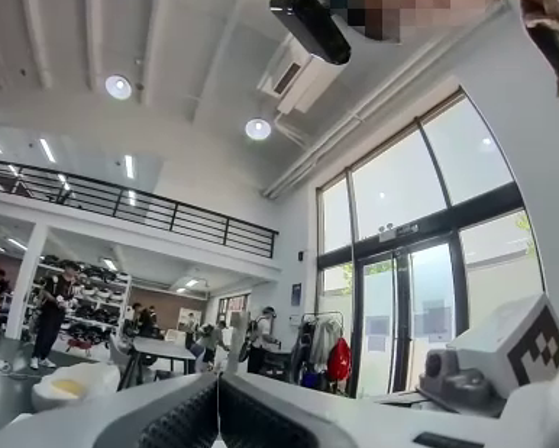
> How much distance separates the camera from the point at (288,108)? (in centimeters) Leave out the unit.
417.5
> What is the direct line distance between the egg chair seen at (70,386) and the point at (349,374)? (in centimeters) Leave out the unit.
358.6
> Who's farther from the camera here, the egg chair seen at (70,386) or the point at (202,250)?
point at (202,250)
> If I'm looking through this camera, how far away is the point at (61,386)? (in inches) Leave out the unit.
35.6
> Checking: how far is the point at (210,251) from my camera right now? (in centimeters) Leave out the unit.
424.6
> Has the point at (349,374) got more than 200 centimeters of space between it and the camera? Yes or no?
yes
